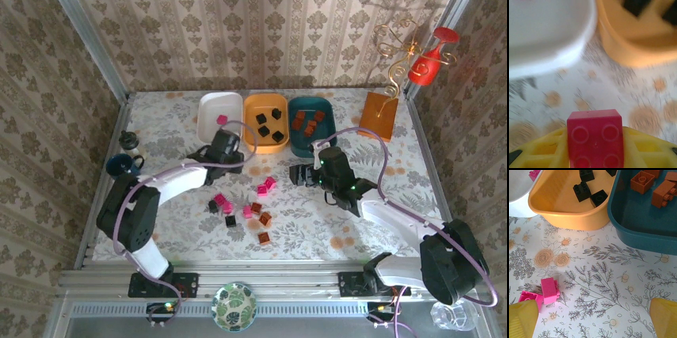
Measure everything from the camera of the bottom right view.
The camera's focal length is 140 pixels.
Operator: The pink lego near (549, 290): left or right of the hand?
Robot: Left.
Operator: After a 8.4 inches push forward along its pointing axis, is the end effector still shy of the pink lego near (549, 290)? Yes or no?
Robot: No.
